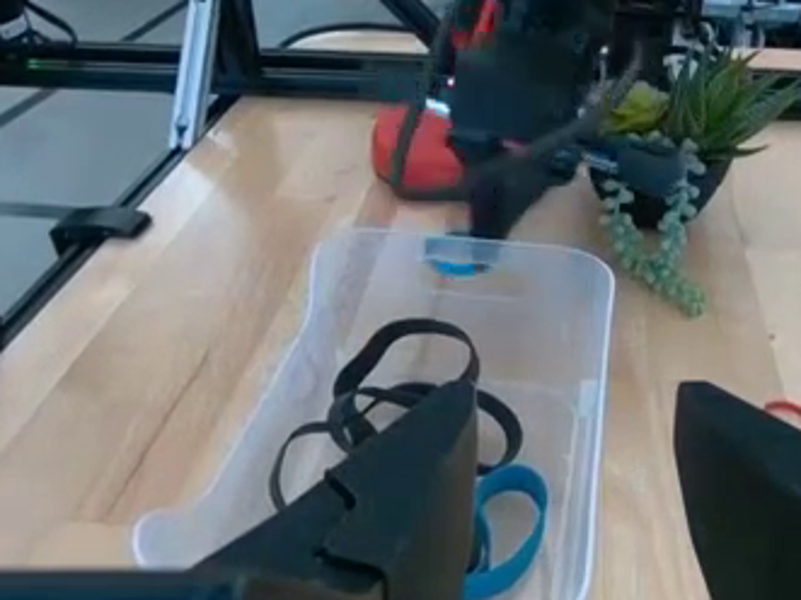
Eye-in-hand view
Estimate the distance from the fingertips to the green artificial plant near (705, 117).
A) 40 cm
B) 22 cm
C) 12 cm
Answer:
A)
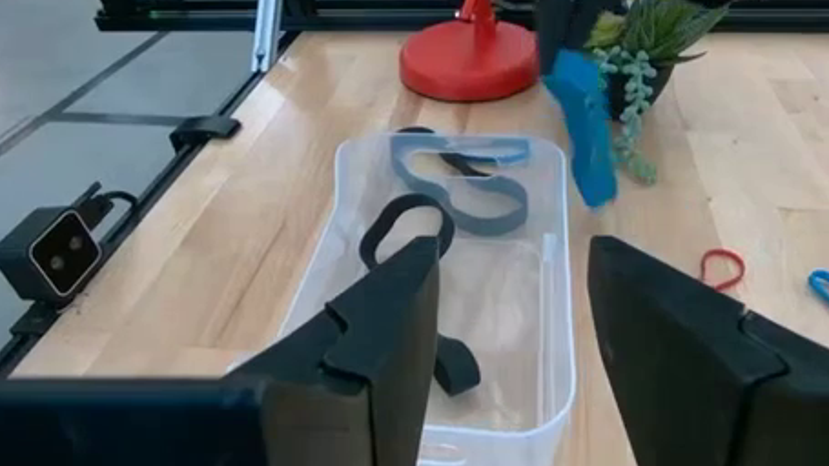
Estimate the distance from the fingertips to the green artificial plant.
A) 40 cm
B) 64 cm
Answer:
A)
